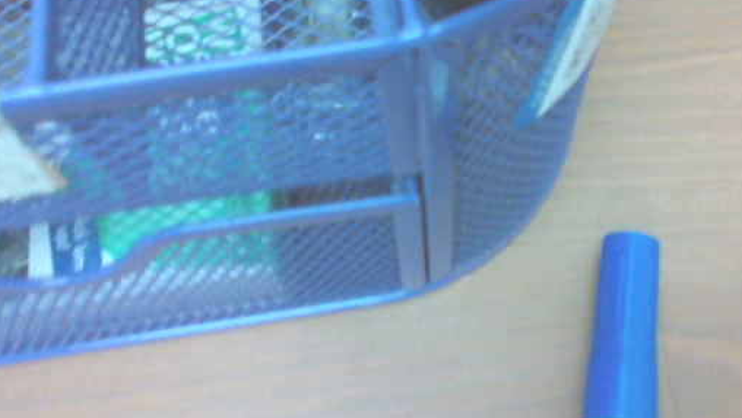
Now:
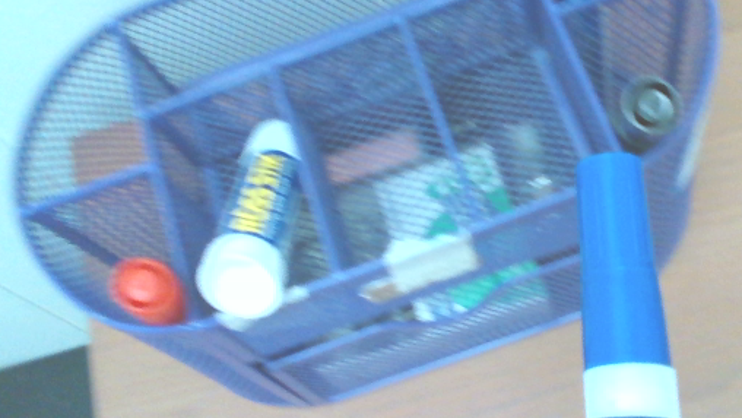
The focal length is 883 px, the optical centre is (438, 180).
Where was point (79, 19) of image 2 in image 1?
out of view
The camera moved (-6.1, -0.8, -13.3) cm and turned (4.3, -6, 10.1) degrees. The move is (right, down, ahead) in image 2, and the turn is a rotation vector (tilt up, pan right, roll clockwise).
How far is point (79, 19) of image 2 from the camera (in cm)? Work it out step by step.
Match in image 1: out of view, so can't triangulate
Depth ≈ 38.6 cm
